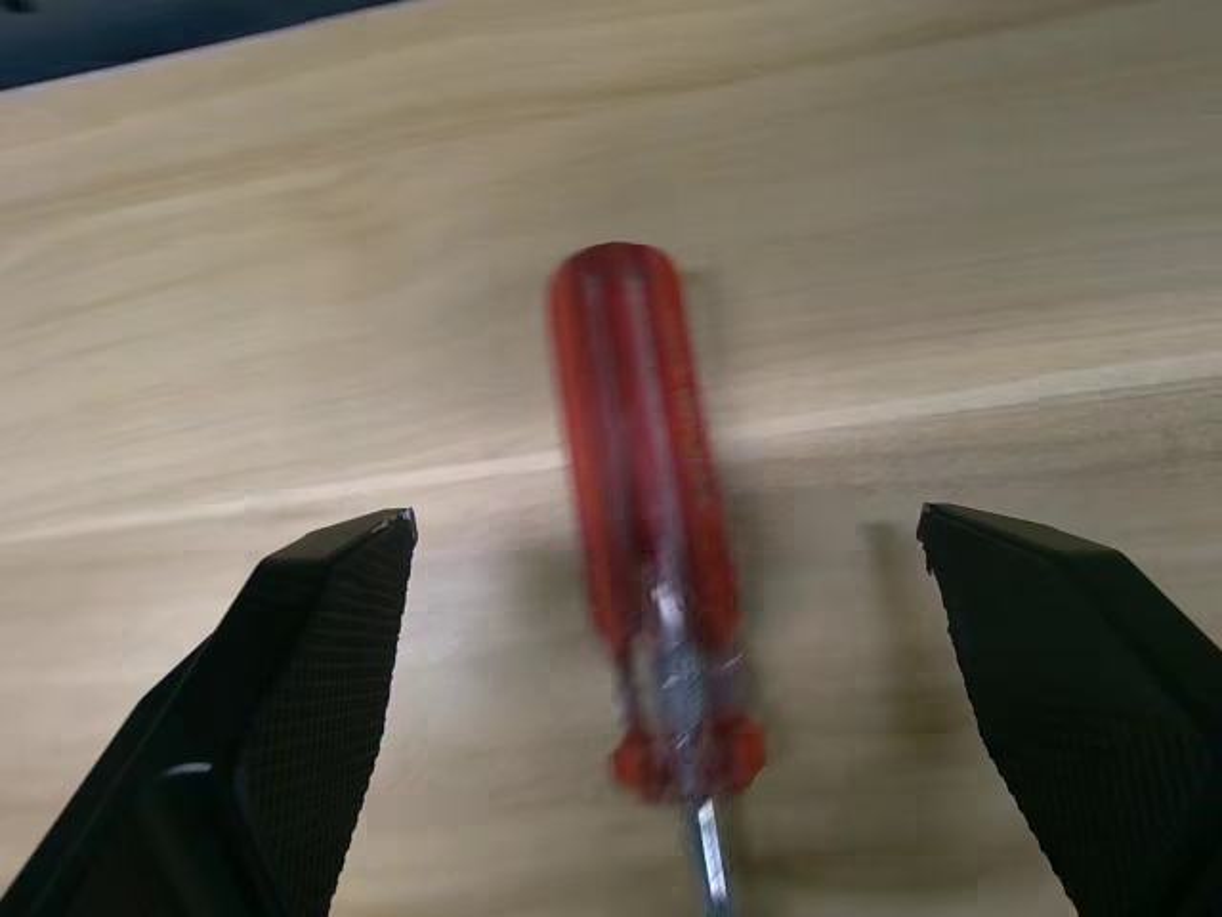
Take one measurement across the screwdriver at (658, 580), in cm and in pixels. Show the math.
Actual size: about 2.4 cm
Edge pixels: (589, 590), (734, 570)
Size in pixels = sqrt((734 - 589)^2 + (590 - 570)^2) = 146 px
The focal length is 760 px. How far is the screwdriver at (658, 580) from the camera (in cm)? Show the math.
Depth = focal length * actual size / size in pixels = 760 * 2.4 / 146 = 12.5 cm
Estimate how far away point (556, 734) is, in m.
0.133
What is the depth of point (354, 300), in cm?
16.0
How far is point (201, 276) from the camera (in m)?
0.169
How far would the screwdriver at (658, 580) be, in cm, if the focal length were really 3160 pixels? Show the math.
Depth = focal length * actual size / size in pixels = 3160 * 2.4 / 146 = 51.9 cm
